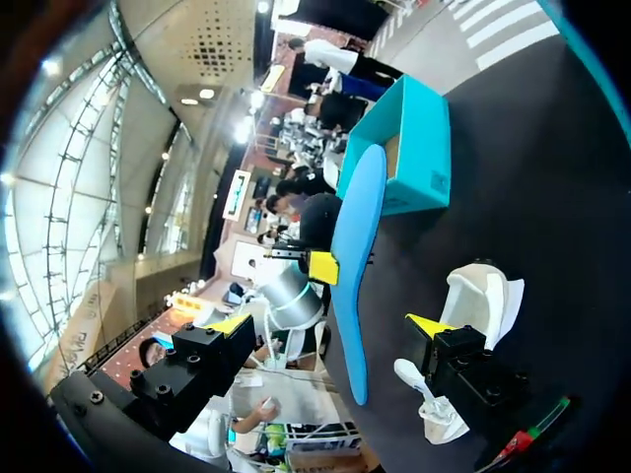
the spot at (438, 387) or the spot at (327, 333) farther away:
the spot at (327, 333)
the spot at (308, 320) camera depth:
43.8 centimeters
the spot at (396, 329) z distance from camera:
44.5 centimeters
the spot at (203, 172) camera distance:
565.4 centimeters
